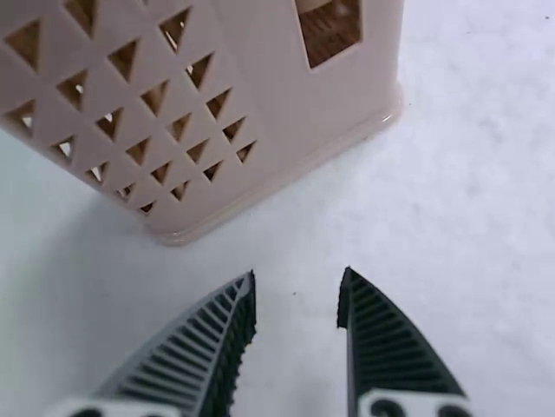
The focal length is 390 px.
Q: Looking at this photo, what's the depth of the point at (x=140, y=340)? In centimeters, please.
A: Close to 17.3 cm.
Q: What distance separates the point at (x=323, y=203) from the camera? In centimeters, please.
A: Somewhere near 17.7 cm.
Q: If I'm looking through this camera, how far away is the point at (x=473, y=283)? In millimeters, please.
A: About 149 mm from the camera.
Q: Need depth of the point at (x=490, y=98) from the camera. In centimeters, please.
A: Maybe 17.7 cm.
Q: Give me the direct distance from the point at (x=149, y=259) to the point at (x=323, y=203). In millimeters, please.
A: Best guess: 87 mm.
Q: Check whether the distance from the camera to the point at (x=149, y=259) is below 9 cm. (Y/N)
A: N
